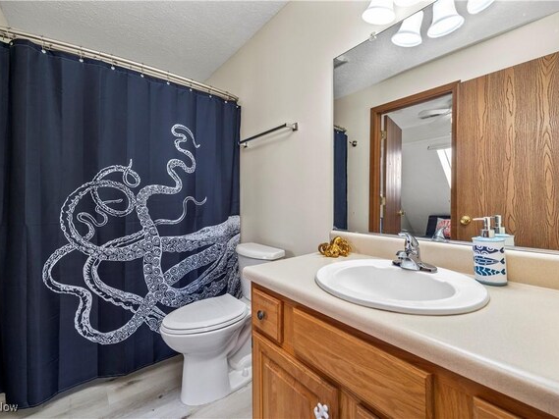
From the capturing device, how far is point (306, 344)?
0.72 metres

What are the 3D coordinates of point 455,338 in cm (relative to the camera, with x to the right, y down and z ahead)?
(32, 23, 45)

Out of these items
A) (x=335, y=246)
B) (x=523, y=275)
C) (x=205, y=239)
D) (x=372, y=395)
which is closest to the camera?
(x=372, y=395)

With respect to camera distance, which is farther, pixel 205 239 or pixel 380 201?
pixel 205 239

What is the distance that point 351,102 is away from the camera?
1251 mm

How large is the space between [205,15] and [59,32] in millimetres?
1085

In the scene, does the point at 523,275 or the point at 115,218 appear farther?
the point at 115,218

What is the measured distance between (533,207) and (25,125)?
2.11 metres

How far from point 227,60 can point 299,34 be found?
35.1 inches

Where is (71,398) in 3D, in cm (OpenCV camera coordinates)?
(-115, 104, 136)

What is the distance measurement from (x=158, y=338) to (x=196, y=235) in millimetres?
700

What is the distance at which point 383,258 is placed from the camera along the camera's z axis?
1.07 metres

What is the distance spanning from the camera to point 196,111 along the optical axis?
5.79 ft

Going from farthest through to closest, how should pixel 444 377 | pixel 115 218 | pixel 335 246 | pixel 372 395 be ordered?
pixel 115 218, pixel 335 246, pixel 372 395, pixel 444 377

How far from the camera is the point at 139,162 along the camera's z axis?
60.6 inches

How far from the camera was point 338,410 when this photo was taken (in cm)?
64

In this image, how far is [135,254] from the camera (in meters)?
1.53

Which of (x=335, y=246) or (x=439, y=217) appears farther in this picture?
(x=335, y=246)

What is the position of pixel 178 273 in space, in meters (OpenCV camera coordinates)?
(-0.69, 0.44, 1.69)

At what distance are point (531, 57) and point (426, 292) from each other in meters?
0.79

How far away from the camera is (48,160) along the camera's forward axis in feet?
4.21

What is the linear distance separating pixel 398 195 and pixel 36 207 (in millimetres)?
1756

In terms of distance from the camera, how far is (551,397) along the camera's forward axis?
34 centimetres
